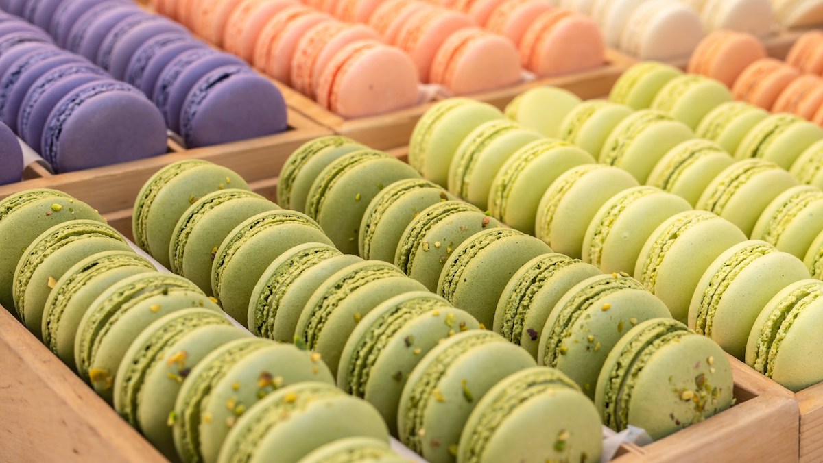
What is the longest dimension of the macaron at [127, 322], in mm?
41 millimeters.
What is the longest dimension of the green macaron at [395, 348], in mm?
38 millimeters.
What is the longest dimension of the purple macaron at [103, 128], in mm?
49 millimeters.
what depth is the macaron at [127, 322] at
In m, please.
0.427 meters.
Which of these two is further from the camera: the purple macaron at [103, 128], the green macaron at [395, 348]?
The purple macaron.
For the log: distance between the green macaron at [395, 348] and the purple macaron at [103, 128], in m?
0.213 meters.
